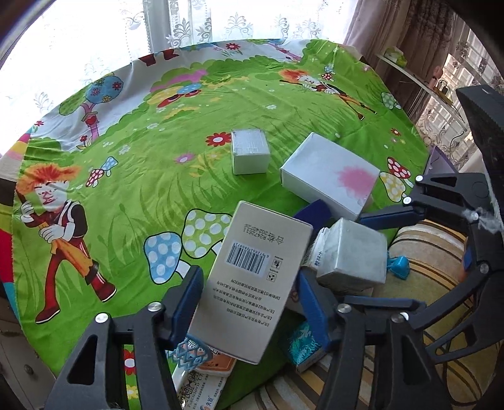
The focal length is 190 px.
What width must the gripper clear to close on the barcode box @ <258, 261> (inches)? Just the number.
1.9
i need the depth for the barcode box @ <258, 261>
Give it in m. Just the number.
0.113
